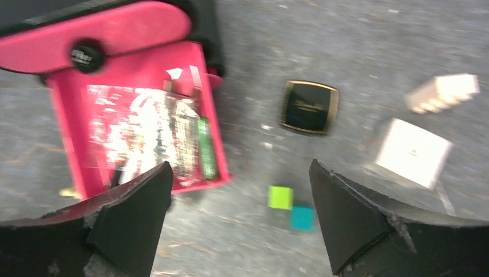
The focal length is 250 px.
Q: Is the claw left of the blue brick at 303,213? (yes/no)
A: yes
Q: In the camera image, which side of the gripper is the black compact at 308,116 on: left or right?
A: right
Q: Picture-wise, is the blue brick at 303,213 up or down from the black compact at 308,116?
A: down
